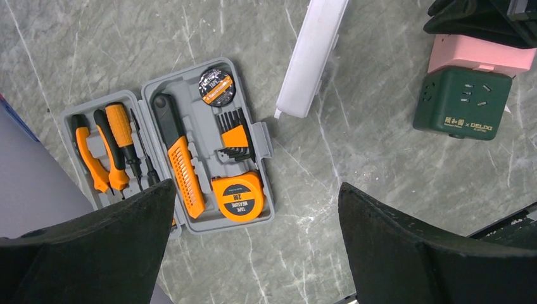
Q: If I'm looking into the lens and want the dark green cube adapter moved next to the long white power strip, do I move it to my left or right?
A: right
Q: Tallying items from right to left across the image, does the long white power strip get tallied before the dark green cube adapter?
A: no
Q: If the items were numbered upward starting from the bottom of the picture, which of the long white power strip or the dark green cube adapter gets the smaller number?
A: the dark green cube adapter
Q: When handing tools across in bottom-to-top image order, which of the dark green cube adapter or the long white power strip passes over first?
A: the dark green cube adapter
